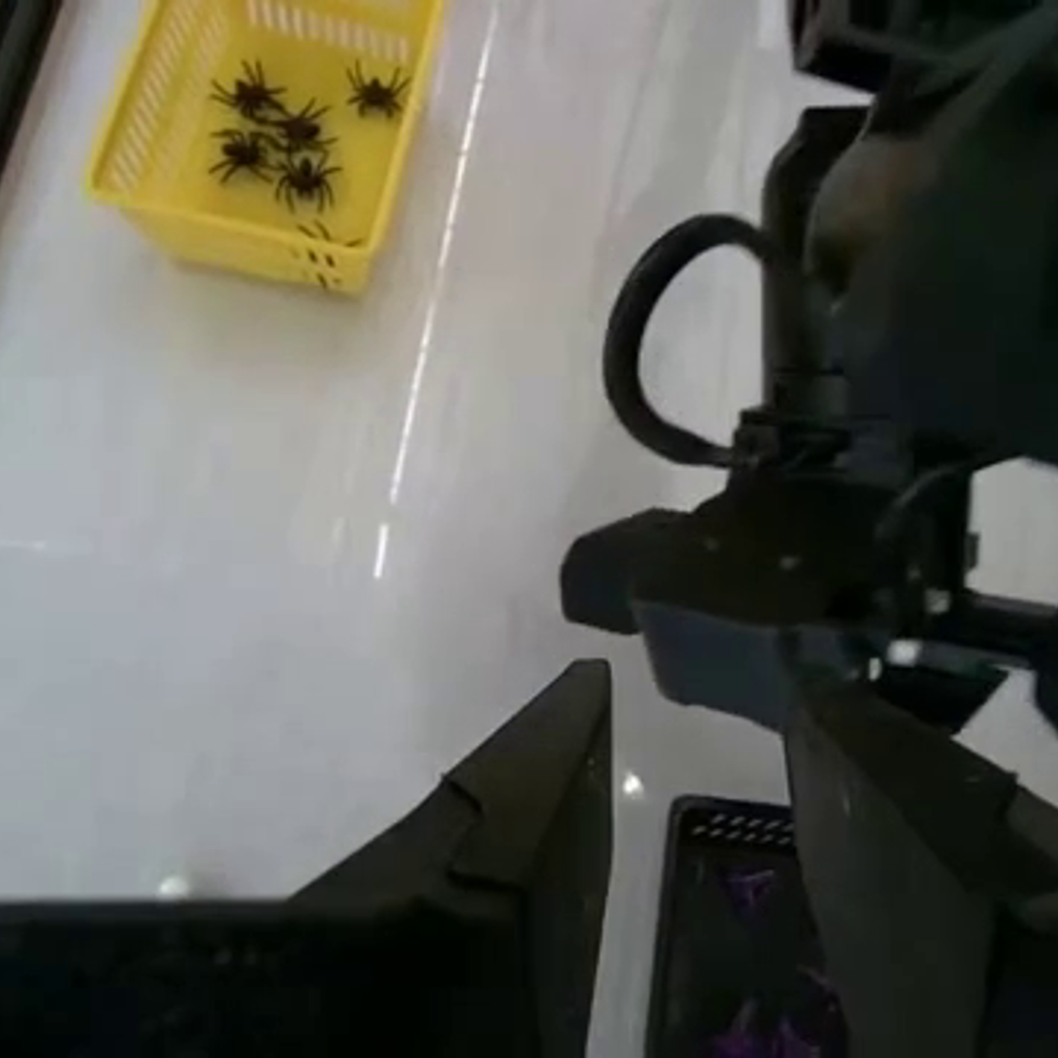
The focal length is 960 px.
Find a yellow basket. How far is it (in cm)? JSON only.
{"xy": [218, 224], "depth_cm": 36.5}
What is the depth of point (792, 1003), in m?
0.370
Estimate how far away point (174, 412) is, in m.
0.395
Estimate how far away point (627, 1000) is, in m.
0.364
